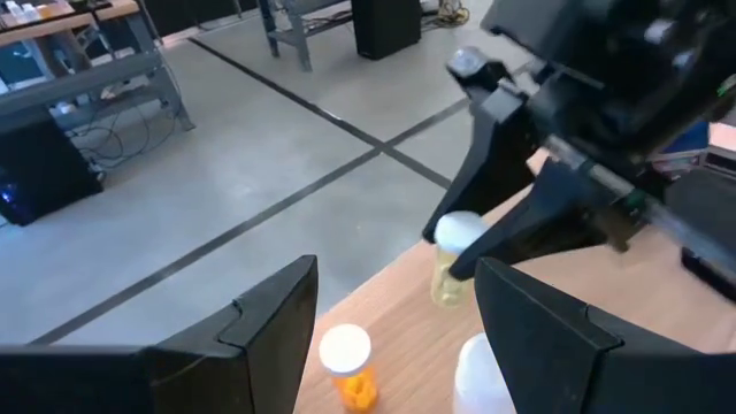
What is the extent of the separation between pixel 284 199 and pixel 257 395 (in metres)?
1.942

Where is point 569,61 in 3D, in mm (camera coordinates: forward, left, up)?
(142, -77, 57)

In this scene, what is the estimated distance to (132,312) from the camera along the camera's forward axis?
1530 mm

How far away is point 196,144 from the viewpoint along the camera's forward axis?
250.9 cm

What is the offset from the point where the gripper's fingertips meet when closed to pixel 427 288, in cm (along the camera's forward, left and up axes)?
(17.3, -3.3, -4.0)

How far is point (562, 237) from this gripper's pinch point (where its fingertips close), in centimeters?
11.2

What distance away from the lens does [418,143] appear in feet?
7.248

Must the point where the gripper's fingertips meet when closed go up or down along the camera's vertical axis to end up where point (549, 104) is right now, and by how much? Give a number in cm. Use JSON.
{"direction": "up", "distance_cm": 6.8}

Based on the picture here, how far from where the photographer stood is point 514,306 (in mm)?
83

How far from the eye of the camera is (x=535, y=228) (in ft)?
0.569

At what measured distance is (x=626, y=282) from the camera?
264mm

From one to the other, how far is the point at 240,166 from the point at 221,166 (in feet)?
0.436

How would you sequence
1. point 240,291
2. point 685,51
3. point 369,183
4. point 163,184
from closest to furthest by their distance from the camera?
1. point 685,51
2. point 240,291
3. point 369,183
4. point 163,184

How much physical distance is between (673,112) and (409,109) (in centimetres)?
244.7

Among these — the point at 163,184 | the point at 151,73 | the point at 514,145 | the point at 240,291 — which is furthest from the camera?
the point at 151,73

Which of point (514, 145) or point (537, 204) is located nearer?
point (537, 204)

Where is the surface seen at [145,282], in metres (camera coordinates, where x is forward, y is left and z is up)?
(1.645, 1.001, -0.321)

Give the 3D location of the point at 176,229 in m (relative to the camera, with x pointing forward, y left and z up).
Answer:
(1.881, 0.983, -0.097)

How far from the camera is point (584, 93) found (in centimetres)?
16.4

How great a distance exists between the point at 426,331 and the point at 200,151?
2.511 m

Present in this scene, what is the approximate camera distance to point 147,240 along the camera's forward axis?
1842 mm

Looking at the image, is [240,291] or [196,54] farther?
[196,54]

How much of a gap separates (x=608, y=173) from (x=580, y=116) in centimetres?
2.8

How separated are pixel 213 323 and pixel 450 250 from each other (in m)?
0.150

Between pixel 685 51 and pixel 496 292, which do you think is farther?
pixel 685 51

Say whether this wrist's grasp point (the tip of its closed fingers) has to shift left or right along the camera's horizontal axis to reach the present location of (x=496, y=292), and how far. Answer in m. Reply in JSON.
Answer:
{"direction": "right", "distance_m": 0.021}

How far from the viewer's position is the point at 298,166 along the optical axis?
2160 mm
